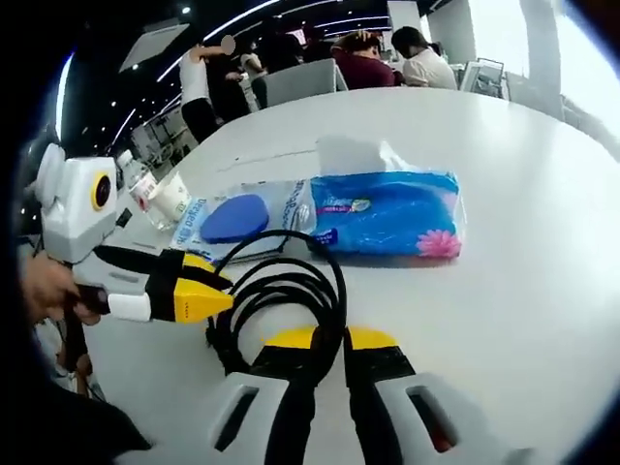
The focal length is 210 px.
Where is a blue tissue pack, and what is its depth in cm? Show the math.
Pixel: (388, 212)
Edge pixels: (386, 171), (386, 255)
Size in the image = 255 - 171 = 84 px
Physical size ≈ 6.8 cm
Distance = focal length · physical size / size in the image = 210 · 6.8 / 84 = 17.0 cm
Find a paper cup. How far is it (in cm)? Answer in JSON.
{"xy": [170, 198], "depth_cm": 25.4}
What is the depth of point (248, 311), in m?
0.17
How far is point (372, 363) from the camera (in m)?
0.07
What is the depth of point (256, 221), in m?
0.24
